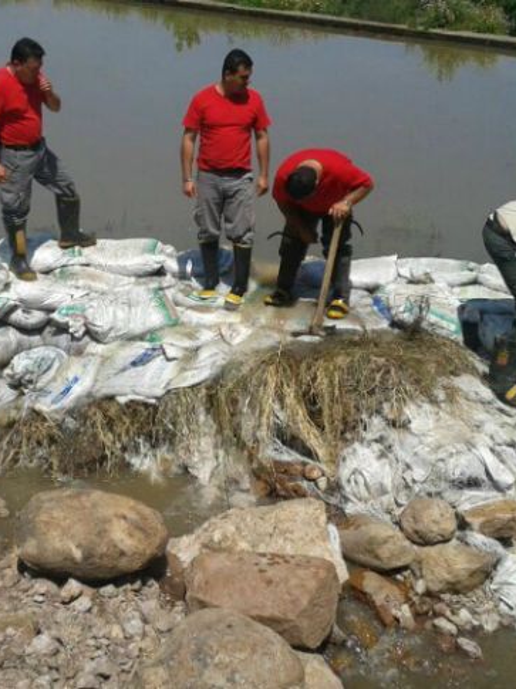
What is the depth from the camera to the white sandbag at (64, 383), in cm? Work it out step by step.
Opposite edges: (98, 356), (42, 414)
True size parallel to the image plane: about 39.6 cm
Size in the image = sqrt((98 - 42)^2 + (414 - 356)^2) = 81 px
Focal length: about 810 px
Depth = focal length * true size / size in the image = 810 * 39.6 / 81 = 396.0 cm
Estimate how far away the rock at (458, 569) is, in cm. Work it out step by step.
Opposite edges: (412, 566), (493, 566)
True size parallel to the image plane: about 32.1 cm
Size in the image = 493 - 412 = 81 px
Depth = focal length * true size / size in the image = 810 * 32.1 / 81 = 321.0 cm
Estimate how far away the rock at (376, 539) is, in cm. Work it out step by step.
Opposite edges: (337, 529), (415, 555)
True size parallel to the image plane: about 33.3 cm
Size in the image = sqrt((415 - 337)^2 + (555 - 529)^2) = 82 px
Depth = focal length * true size / size in the image = 810 * 33.3 / 82 = 328.9 cm
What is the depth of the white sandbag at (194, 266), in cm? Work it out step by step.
Opposite edges: (173, 264), (232, 263)
True size parallel to the image plane: about 34.2 cm
Size in the image = sqrt((232 - 173)^2 + (264 - 263)^2) = 59 px
Depth = focal length * true size / size in the image = 810 * 34.2 / 59 = 469.5 cm
